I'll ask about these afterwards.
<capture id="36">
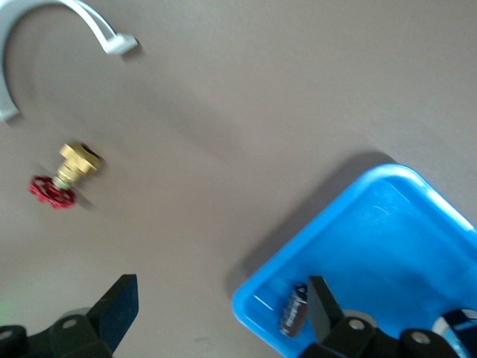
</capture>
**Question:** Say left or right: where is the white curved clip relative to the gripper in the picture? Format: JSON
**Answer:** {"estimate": "left"}

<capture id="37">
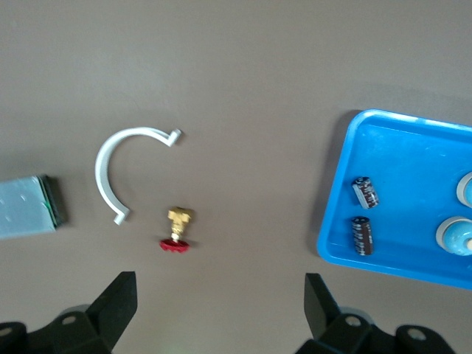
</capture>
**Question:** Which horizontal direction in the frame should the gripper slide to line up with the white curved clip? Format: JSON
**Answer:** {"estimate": "left"}

